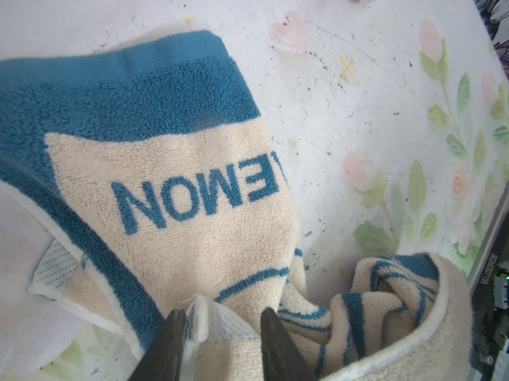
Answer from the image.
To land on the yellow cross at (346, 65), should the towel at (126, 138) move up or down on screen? Up
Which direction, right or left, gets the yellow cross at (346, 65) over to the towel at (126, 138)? Left
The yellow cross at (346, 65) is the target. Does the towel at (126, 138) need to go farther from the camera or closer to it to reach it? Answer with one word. Farther
